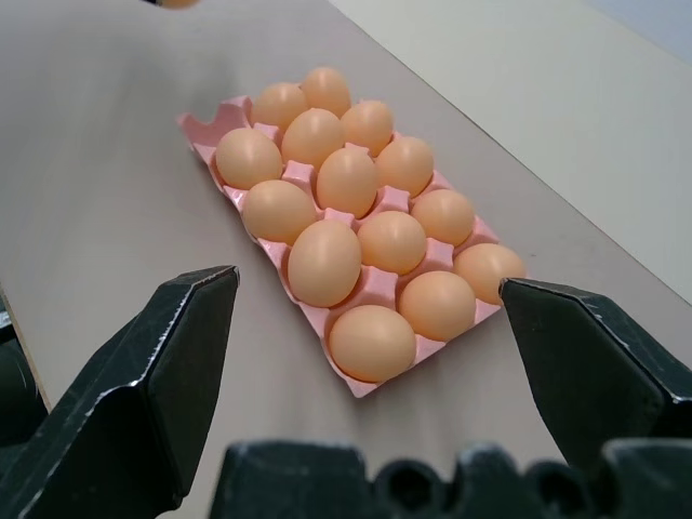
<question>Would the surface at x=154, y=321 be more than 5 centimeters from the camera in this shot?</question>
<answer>yes</answer>
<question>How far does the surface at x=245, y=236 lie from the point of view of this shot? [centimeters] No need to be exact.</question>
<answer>about 29 centimeters</answer>
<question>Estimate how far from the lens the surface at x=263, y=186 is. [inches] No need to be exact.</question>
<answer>about 10 inches</answer>
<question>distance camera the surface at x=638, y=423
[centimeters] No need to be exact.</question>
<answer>about 6 centimeters</answer>
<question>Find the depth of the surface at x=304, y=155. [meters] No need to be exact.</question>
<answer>about 0.28 meters</answer>
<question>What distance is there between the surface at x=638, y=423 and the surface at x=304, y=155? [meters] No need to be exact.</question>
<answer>about 0.25 meters</answer>
